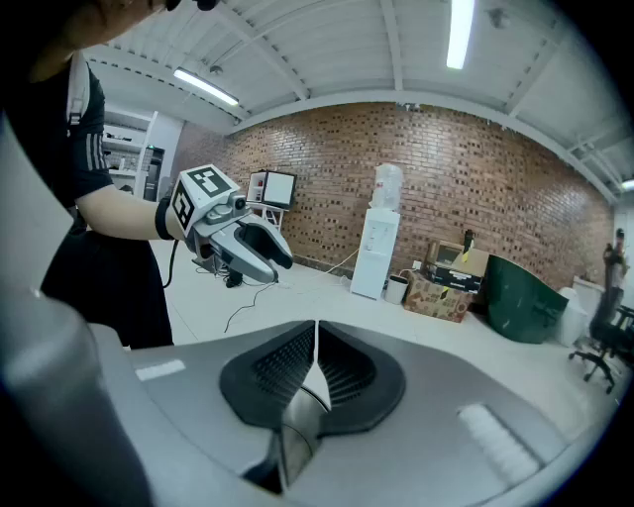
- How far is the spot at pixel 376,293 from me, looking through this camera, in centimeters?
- 132.0 centimeters.
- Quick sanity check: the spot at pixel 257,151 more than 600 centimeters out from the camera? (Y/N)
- N.
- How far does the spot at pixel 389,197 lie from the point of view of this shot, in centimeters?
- 125.5 centimeters.
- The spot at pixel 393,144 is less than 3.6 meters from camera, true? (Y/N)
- Y.
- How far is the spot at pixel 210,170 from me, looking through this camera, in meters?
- 0.183 meters.
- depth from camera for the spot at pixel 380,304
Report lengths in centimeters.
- 125.7 centimeters.
